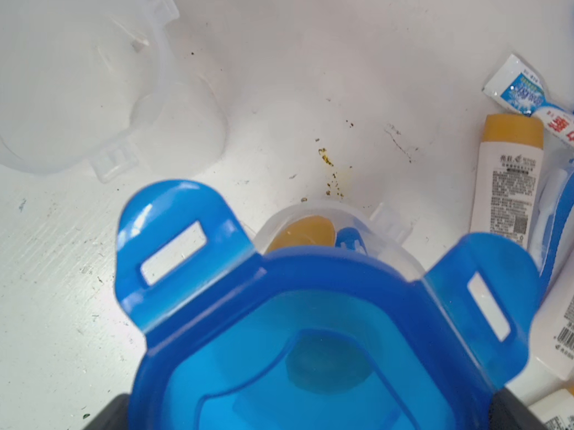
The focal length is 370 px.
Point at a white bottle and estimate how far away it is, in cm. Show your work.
Position in the image: (510, 146)
Edges: (477, 173), (537, 183)
Apparent size = sqrt((537 - 477)^2 + (183 - 173)^2) = 61 px
True size: about 4.1 cm
Distance = focal length * true size / apparent size = 370 * 4.1 / 61 = 24.9 cm
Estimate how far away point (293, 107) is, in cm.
27.3
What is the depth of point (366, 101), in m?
0.274
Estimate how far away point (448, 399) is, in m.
0.087
